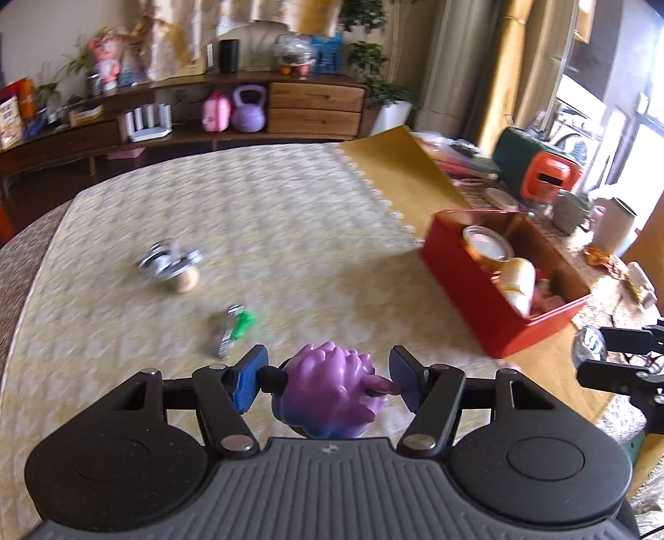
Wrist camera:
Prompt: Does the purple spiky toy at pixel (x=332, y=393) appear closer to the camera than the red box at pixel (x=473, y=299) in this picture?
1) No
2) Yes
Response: 2)

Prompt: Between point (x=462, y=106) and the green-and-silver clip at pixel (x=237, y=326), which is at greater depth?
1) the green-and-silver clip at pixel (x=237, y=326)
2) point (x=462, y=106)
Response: 2)

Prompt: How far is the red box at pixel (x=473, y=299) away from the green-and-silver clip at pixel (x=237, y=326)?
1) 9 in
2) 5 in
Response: 1)

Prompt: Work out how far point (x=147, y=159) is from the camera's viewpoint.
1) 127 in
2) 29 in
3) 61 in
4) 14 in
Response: 3)

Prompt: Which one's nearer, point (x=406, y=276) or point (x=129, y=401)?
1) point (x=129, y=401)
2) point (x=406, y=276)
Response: 1)

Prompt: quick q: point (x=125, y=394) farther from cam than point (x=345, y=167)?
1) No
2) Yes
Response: 1)

